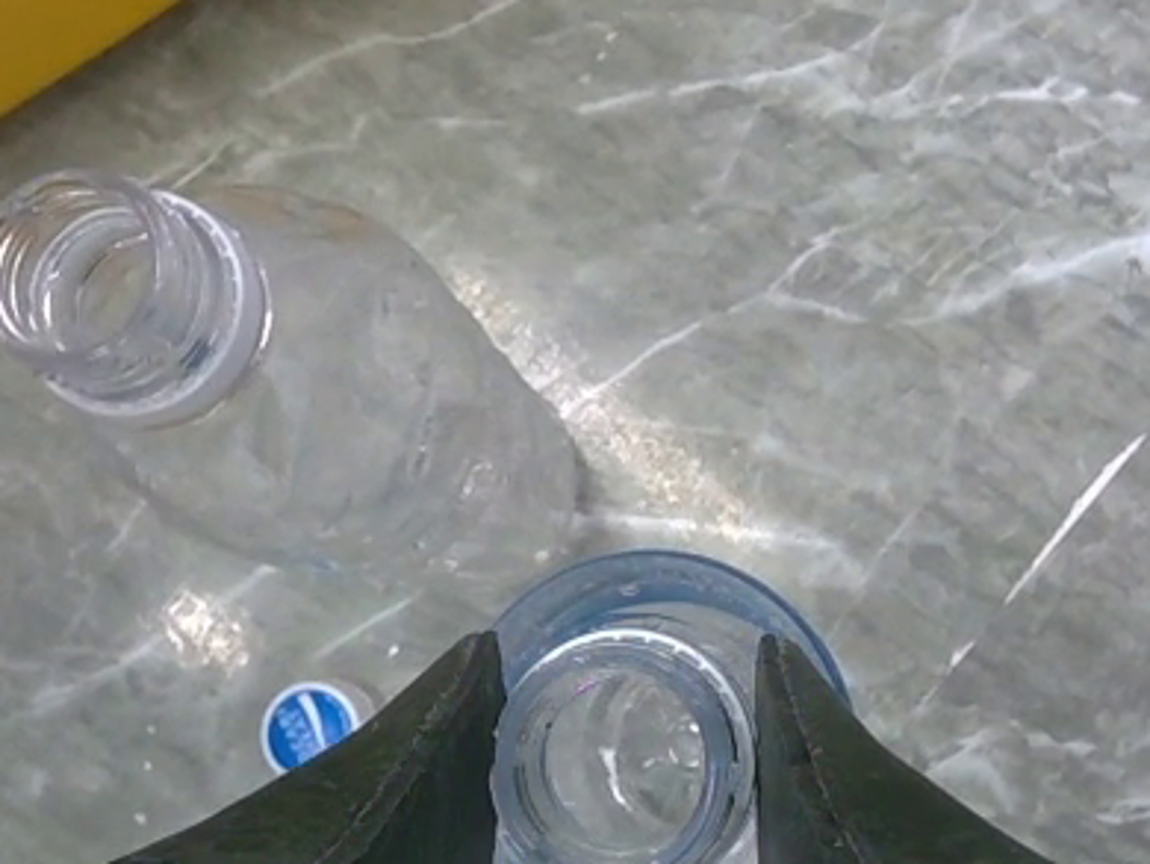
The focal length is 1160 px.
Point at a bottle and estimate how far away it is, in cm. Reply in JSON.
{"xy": [281, 375], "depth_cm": 16.5}
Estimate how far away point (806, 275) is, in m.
0.35
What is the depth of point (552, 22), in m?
0.36
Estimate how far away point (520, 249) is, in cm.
35.5
